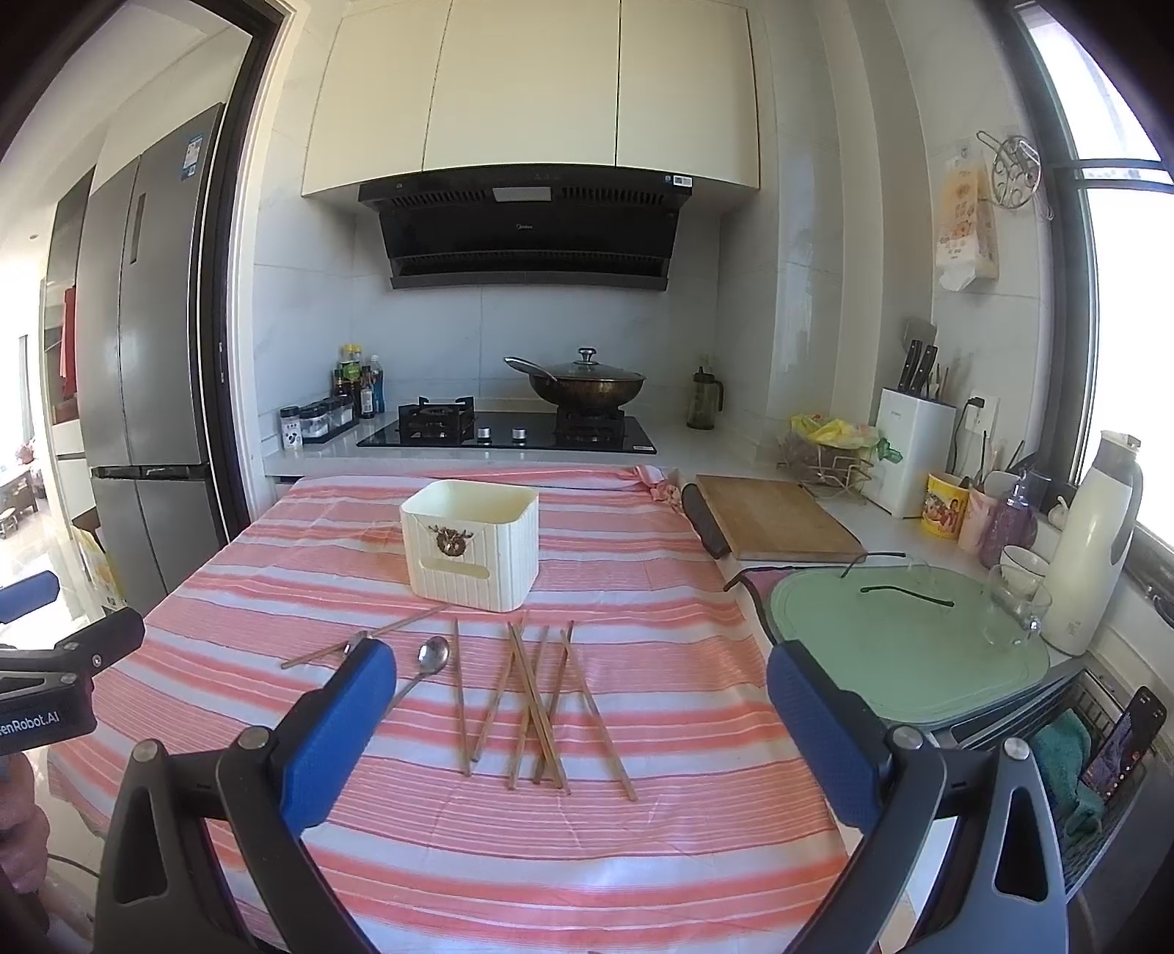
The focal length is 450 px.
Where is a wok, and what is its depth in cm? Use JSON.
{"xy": [588, 385], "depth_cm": 107.4}
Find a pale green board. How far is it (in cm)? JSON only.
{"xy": [919, 660], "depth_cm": 34.9}
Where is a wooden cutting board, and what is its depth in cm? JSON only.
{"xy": [764, 518], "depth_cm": 66.8}
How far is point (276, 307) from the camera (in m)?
0.902
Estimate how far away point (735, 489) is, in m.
0.789
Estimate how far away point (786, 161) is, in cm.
76.5
